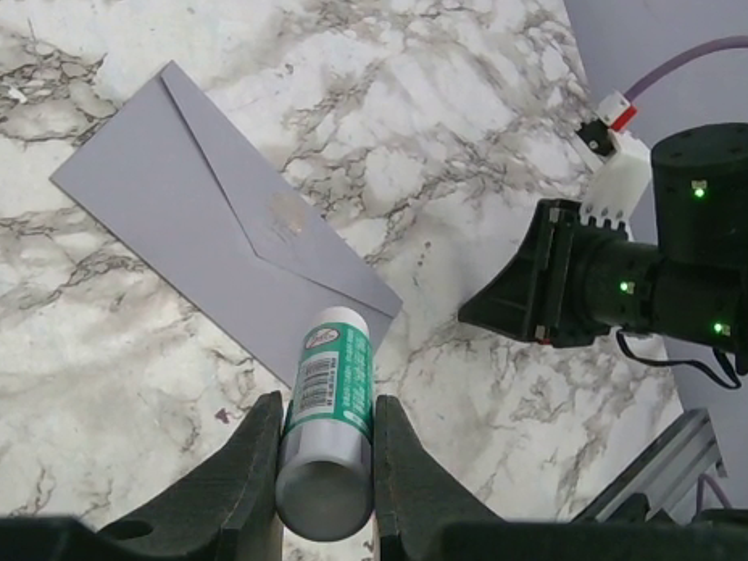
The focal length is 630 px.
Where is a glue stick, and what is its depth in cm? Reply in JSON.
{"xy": [308, 466], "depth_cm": 10.0}
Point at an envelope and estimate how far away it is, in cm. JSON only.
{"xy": [171, 178], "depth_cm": 36.1}
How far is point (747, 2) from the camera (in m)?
0.648
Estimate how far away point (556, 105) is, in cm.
69.0
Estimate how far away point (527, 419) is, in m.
0.555
